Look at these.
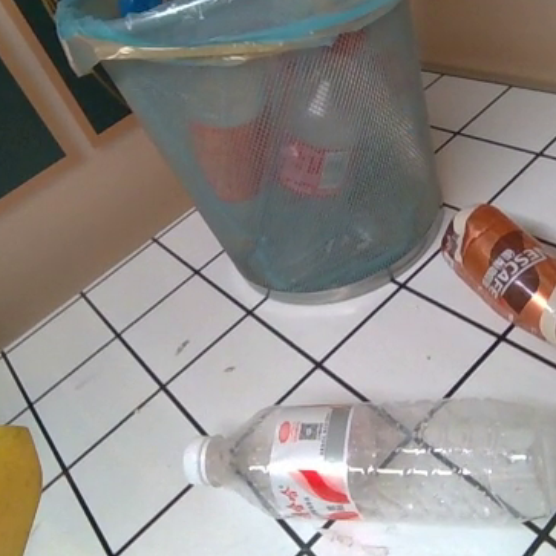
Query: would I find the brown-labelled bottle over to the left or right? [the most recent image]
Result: right
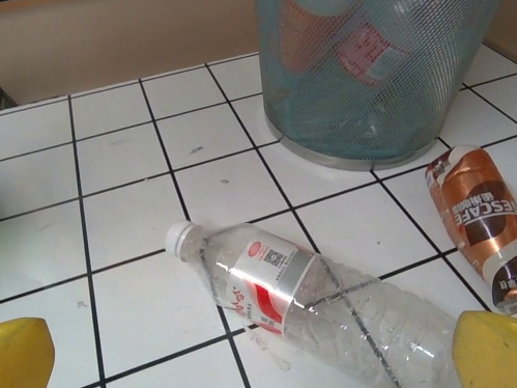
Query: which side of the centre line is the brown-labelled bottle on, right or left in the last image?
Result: right
